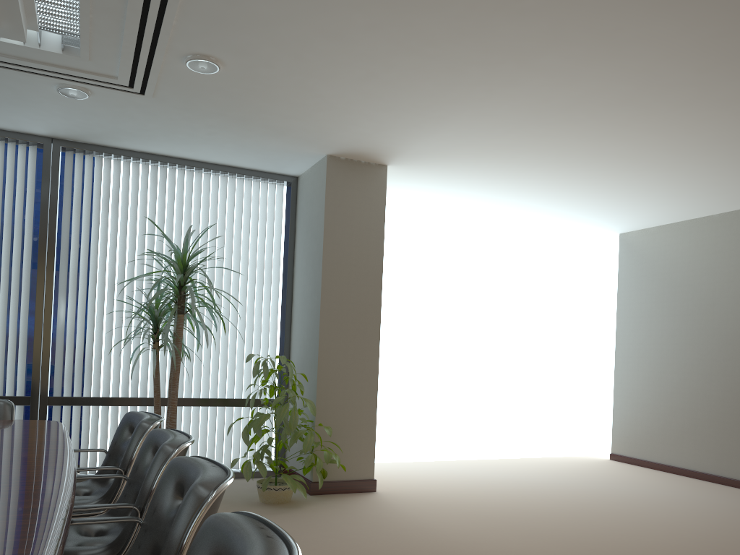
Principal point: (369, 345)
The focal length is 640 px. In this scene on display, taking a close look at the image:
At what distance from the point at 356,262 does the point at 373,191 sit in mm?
685

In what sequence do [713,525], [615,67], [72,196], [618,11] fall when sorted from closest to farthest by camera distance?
[618,11], [615,67], [713,525], [72,196]

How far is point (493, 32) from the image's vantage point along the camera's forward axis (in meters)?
3.45

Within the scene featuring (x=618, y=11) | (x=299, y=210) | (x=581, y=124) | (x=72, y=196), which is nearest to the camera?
(x=618, y=11)

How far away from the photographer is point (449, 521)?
4.96 meters

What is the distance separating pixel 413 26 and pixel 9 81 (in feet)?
9.44

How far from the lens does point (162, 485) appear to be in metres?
2.35

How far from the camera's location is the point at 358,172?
5.83 m

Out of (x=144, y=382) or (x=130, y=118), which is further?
(x=144, y=382)

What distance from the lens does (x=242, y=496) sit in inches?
217

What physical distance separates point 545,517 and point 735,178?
3.58 metres

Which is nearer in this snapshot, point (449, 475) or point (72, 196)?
point (72, 196)

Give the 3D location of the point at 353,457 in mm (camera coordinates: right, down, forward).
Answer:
(-155, 1021, 5819)

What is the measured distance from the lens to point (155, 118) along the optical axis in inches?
196

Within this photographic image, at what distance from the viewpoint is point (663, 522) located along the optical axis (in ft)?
17.2

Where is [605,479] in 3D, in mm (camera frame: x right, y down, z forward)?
(2605, 1486, 7057)

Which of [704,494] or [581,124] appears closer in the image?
[581,124]

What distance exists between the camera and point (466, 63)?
12.6 feet

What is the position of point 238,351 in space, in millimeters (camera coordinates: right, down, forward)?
(-1309, 63, 6358)

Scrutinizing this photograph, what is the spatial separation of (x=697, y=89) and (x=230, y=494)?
465 centimetres

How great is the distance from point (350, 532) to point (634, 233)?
5.96 m

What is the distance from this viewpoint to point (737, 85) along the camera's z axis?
3.97 m

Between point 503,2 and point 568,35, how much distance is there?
0.50 m
